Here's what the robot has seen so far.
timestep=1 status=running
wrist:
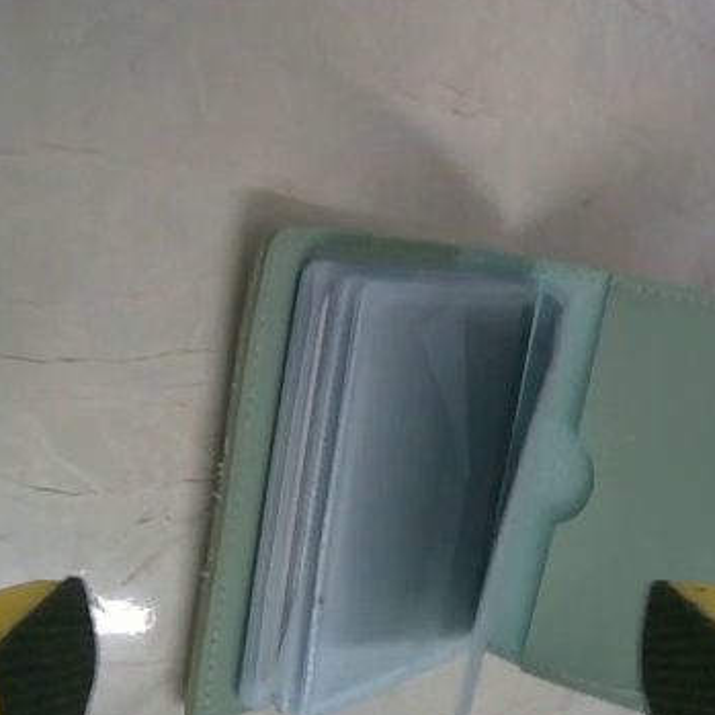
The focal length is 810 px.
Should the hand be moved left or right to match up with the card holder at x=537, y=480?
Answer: right
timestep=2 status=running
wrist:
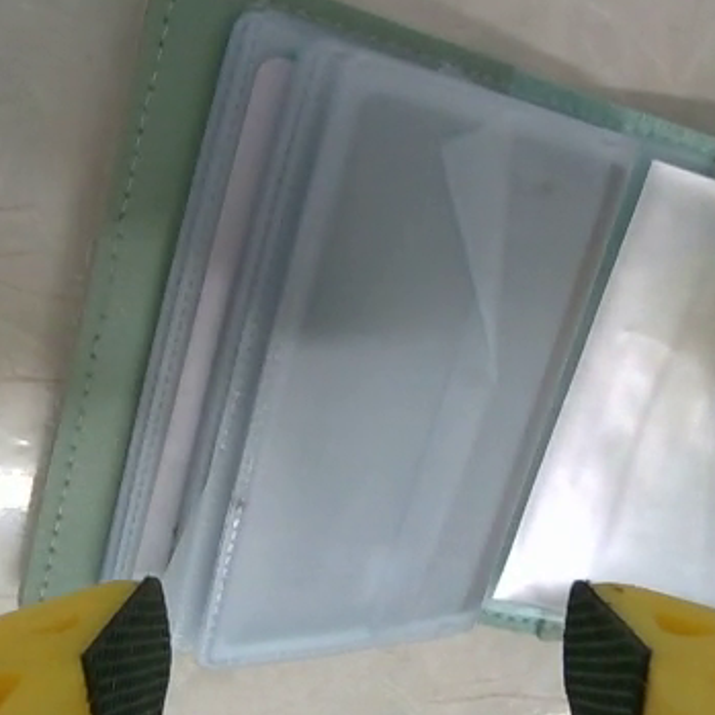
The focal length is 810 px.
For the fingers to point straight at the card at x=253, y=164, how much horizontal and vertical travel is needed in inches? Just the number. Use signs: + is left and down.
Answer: 0.7, -1.6
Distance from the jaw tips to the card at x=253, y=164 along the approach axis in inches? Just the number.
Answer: 2.0
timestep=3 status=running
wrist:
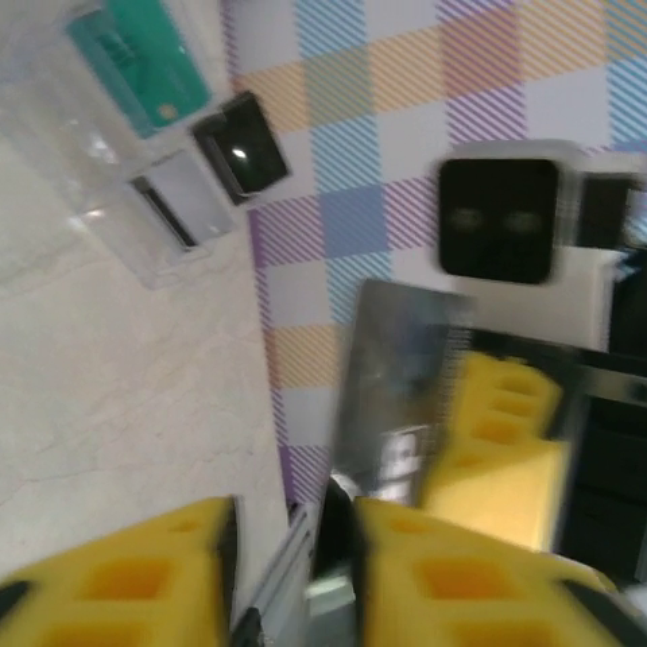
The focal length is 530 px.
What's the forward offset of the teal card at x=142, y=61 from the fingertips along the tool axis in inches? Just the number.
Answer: 11.9
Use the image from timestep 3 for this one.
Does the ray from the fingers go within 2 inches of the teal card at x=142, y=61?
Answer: no
